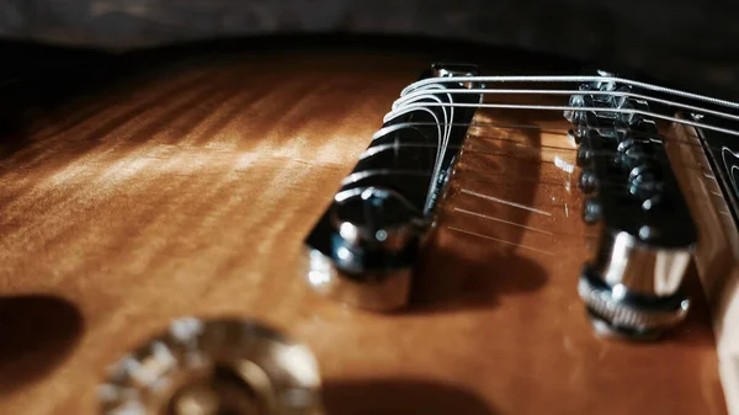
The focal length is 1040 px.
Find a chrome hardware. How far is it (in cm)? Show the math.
Position in the image: (629, 218)
Edge pixels: (607, 75), (649, 336)
Apparent size = sqrt((649 - 607)^2 + (336 - 75)^2) = 264 px
True size: about 4.7 cm
Distance from the camera = focal length * true size / apparent size = 1040 * 4.7 / 264 = 18.5 cm
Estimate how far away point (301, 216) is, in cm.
21.4
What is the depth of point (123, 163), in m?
0.234
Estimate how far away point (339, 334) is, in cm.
18.2
